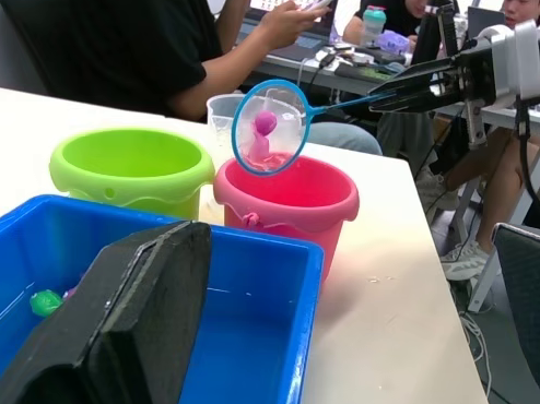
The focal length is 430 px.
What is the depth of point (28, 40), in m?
0.753
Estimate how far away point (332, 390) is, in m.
0.279
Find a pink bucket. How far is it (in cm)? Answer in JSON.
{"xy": [272, 204], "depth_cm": 29.7}
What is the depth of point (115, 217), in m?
0.282
